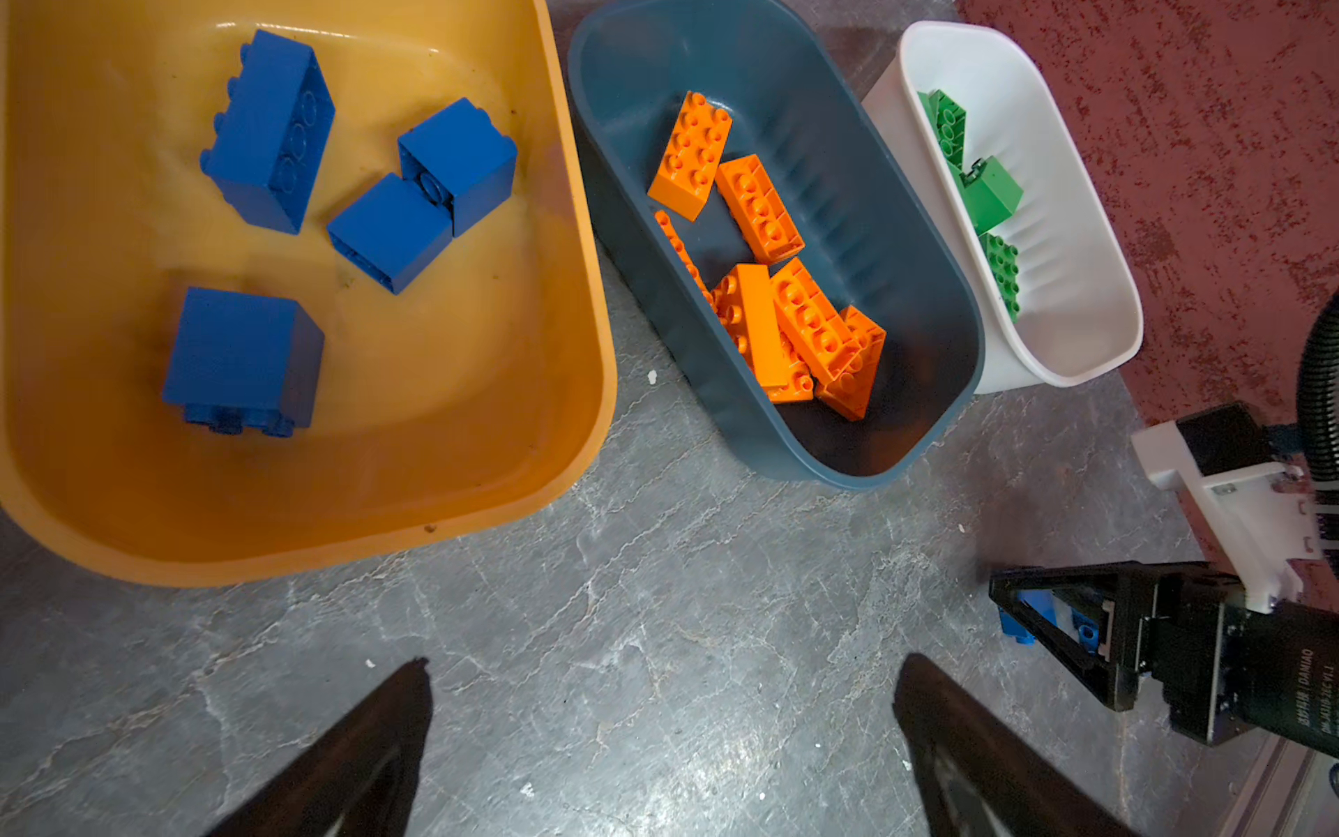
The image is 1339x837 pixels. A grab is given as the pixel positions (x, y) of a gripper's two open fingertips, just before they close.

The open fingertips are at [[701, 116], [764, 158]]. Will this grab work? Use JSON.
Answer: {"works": false, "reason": "finger_hits_object"}

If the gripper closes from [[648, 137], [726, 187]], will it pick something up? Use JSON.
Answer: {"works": true}

